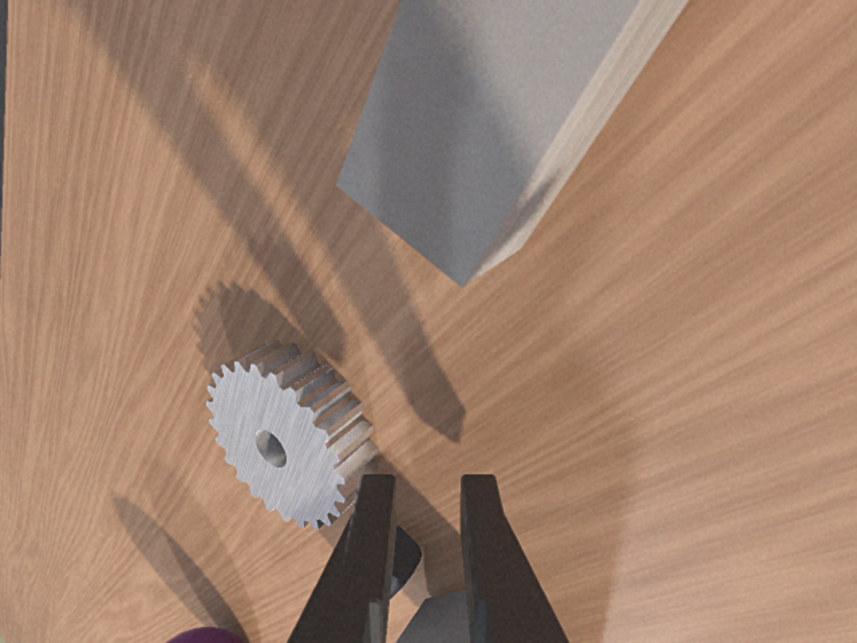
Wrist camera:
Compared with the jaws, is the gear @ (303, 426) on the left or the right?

left

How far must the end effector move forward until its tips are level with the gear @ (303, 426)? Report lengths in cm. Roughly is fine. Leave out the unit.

2

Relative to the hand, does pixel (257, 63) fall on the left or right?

left

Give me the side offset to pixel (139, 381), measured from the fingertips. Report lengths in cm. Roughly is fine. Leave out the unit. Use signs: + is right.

-12

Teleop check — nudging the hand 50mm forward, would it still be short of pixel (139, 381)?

Yep

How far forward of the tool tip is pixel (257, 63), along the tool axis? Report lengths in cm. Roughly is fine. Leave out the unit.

3

